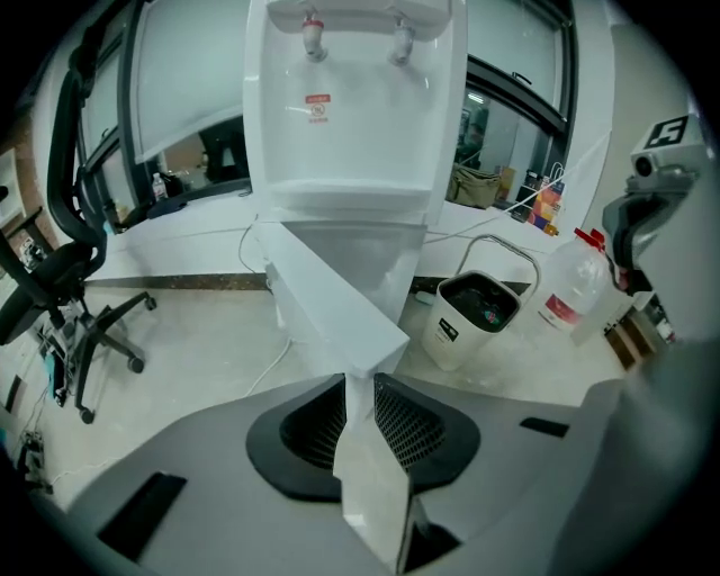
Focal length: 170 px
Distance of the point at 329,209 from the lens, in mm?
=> approx. 236 mm
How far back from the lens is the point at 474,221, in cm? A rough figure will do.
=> approx. 55 cm
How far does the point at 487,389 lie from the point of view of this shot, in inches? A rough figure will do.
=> approx. 16 in
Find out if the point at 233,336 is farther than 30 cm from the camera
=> yes
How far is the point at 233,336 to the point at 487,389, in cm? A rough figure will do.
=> approx. 86 cm
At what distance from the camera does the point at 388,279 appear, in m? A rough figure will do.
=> approx. 0.43 m
